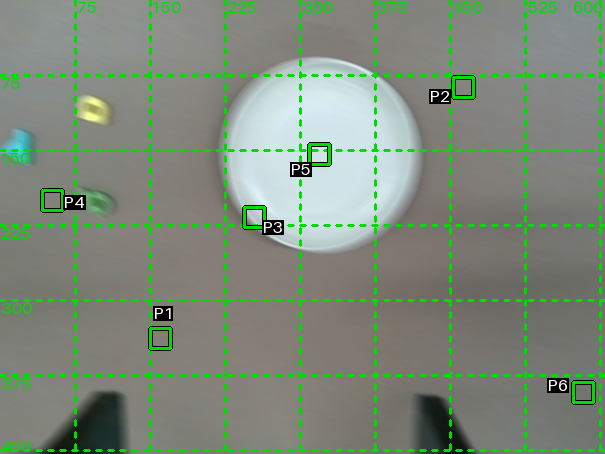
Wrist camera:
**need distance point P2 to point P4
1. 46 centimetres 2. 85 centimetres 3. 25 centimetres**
1

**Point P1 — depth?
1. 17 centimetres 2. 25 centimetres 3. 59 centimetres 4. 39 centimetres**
3

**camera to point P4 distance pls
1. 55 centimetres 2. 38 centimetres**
1

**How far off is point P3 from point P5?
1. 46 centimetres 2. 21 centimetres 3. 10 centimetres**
3

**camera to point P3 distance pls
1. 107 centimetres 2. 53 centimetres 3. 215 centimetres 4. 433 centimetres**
2

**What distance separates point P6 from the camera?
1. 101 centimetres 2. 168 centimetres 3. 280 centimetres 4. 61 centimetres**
4

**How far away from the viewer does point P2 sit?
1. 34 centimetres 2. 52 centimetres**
2

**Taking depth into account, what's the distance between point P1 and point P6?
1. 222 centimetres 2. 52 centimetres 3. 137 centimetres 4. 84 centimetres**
2

